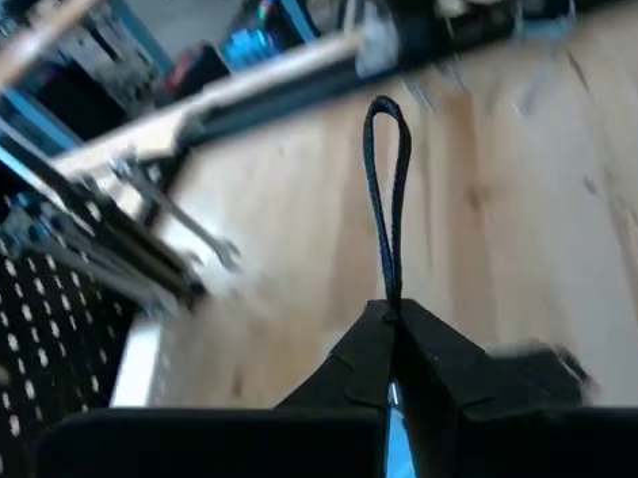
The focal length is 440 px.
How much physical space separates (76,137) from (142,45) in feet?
3.75

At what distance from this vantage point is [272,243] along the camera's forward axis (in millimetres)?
441

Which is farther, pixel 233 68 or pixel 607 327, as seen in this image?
pixel 233 68

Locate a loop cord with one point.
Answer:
(385, 198)

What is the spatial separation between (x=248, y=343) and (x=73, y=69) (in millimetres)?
3375

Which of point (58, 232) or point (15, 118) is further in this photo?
point (15, 118)

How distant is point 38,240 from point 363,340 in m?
0.32

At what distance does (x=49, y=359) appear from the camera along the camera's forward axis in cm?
34.5

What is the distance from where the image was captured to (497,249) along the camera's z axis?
30.8 centimetres

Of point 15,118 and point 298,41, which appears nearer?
point 298,41

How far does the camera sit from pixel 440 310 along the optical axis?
0.30 metres

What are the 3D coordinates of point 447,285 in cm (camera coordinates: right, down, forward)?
(9.4, 3.3, 31.1)

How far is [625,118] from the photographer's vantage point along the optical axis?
322 millimetres

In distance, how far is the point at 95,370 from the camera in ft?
1.24

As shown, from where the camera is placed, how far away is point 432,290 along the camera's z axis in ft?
1.03

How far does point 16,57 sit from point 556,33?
117.97 inches

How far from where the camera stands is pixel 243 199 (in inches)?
20.39

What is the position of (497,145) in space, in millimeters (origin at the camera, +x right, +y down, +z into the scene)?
(157, -82, 372)
